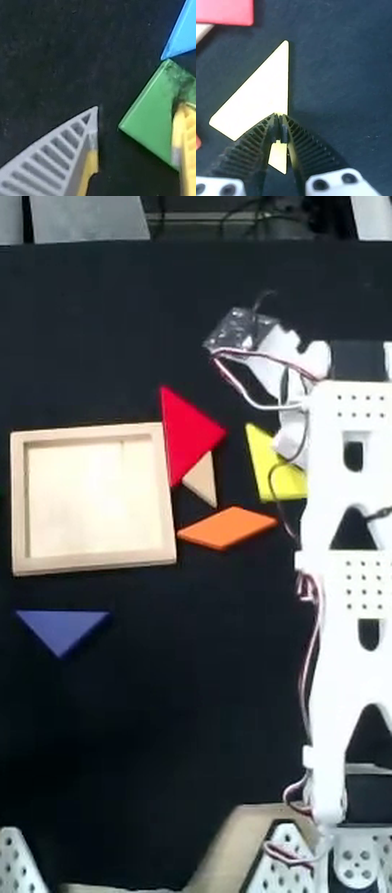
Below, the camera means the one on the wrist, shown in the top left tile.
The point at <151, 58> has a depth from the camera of 16.6 centimeters.
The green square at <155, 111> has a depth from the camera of 15.9 centimeters.
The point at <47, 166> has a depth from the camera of 10.6 centimeters.
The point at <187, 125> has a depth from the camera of 12.8 centimeters.
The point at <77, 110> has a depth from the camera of 16.4 centimeters.
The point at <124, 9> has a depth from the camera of 16.6 centimeters.
